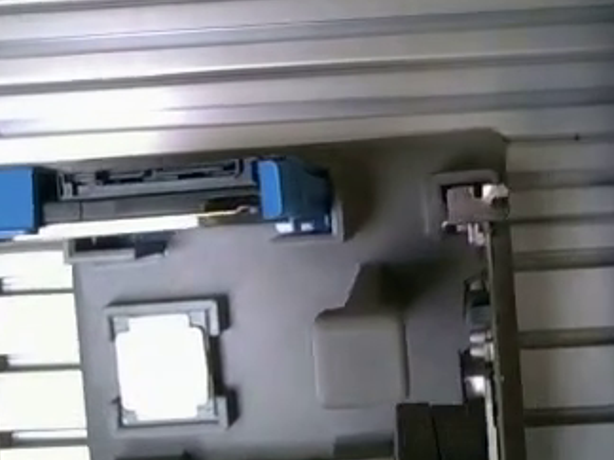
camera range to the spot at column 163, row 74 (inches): 15.0
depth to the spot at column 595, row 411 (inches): 14.4
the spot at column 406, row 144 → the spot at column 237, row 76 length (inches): 3.6
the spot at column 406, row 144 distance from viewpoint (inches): 14.2
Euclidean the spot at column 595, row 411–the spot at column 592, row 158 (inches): 5.0
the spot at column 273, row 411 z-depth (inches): 14.7
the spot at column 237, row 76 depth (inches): 14.8
